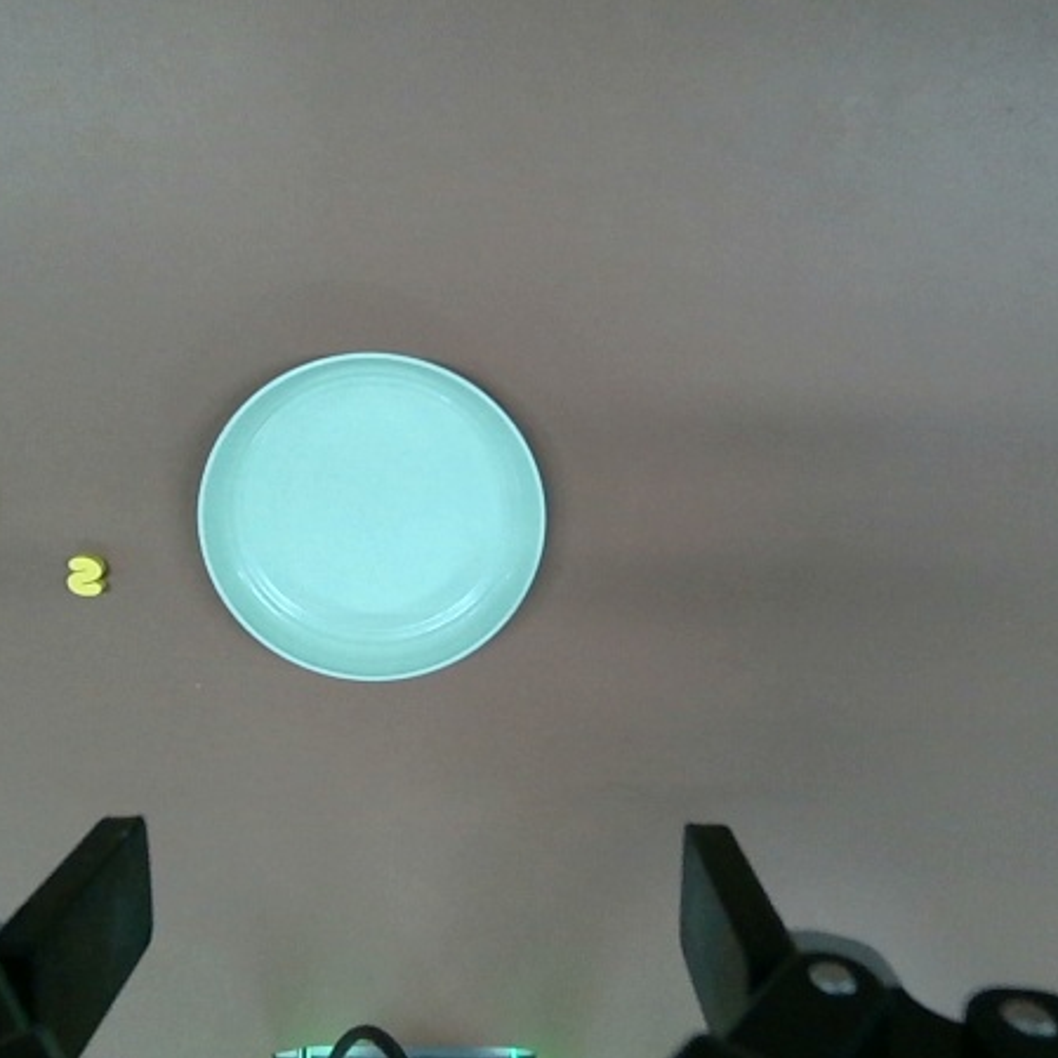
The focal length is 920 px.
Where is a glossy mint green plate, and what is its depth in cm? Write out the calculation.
Position in the image: (371, 521)
Edges: (199, 517), (543, 517)
Apparent span = 543 - 199 = 344 px
Real span: about 19.7 cm
Depth = focal length * real span / apparent span = 920 * 19.7 / 344 = 52.7 cm
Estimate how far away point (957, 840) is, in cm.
64.8
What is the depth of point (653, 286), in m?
0.51
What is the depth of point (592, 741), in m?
0.61
